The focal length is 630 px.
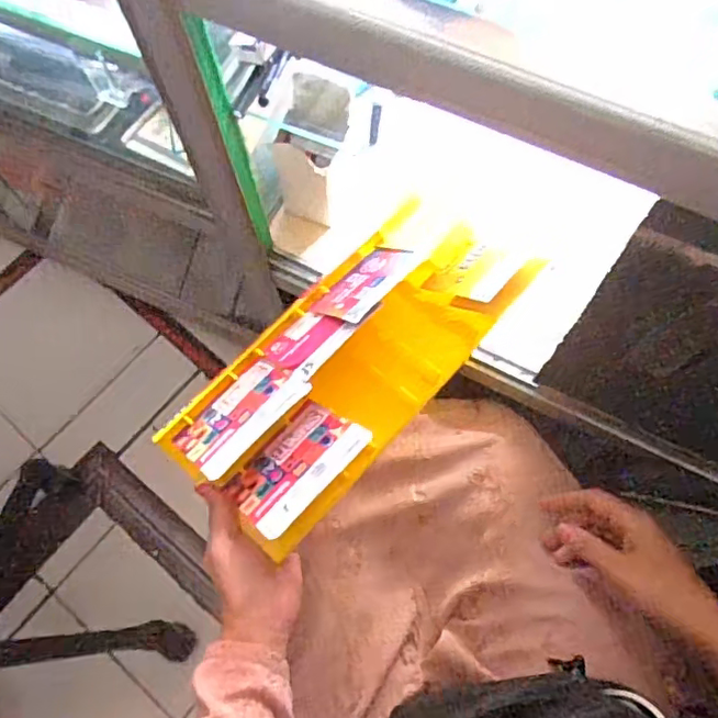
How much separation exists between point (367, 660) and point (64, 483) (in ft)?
2.603

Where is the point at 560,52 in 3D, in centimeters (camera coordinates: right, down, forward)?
(15.3, -23.3, 48.0)

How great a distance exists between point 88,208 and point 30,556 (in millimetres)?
640

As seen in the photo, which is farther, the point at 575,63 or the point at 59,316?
the point at 59,316

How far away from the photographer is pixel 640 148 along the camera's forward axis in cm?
29.9

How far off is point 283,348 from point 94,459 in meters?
0.770

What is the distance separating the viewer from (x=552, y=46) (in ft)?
1.580

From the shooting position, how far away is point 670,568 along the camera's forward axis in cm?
46.2

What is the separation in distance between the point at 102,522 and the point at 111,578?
0.098 m

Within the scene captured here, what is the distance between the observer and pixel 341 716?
19.52 inches

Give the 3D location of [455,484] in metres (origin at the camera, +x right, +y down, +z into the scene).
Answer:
(0.090, 0.118, 0.592)

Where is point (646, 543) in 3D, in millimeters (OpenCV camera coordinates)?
(216, 139, 477)

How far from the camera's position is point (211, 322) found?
3.967 ft

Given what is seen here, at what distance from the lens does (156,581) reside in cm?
111.4

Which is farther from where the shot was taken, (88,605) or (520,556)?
(88,605)

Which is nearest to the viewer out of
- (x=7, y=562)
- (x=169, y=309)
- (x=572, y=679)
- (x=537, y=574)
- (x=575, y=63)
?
(x=572, y=679)

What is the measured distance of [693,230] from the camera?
324 millimetres

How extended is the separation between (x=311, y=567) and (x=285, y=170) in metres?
0.374

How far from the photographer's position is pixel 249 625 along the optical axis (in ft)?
1.472

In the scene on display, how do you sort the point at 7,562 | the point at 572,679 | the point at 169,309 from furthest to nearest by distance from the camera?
the point at 169,309 > the point at 7,562 > the point at 572,679

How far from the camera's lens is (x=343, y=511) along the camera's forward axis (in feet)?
1.841

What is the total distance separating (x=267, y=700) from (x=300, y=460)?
0.163 meters

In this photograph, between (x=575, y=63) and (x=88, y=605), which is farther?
(x=88, y=605)
